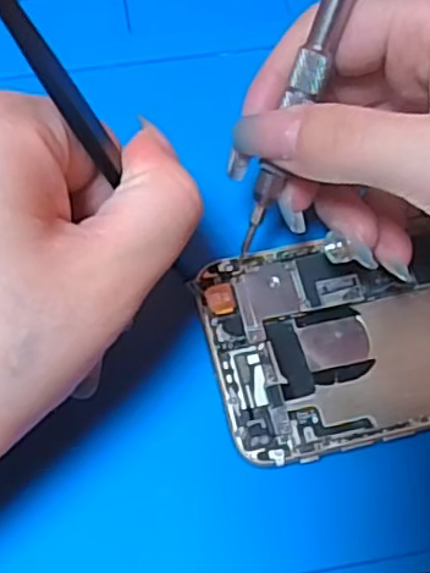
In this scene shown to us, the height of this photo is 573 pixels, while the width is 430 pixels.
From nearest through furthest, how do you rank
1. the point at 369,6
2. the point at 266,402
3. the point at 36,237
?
the point at 36,237
the point at 369,6
the point at 266,402

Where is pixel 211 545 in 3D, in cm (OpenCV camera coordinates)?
(-0.1, 7.2, 20.0)

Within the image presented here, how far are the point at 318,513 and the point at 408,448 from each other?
1.28 inches

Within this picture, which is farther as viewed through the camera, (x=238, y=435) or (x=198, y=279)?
(x=198, y=279)

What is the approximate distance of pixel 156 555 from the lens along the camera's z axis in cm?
20.0

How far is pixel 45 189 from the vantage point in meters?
0.151

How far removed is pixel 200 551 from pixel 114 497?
2.9cm

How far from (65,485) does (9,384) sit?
7.2 cm

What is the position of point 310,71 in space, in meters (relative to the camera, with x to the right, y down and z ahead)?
(0.025, -0.057, 0.200)

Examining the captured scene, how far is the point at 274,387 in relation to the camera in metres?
0.215

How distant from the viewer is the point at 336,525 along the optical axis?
0.200 m

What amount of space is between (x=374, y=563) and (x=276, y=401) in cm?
5.3

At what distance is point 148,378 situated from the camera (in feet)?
0.727

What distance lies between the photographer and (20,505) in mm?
204

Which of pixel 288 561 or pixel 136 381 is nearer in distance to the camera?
pixel 288 561

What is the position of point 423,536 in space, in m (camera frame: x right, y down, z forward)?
(0.058, 0.070, 0.199)

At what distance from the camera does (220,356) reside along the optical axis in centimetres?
22.0

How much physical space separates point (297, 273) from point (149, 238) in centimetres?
7.9

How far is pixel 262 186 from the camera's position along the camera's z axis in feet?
0.700

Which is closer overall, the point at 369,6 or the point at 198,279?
the point at 369,6

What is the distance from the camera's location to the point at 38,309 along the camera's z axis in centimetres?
14.7

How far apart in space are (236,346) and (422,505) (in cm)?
7.0

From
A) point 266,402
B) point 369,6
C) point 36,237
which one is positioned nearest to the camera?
point 36,237
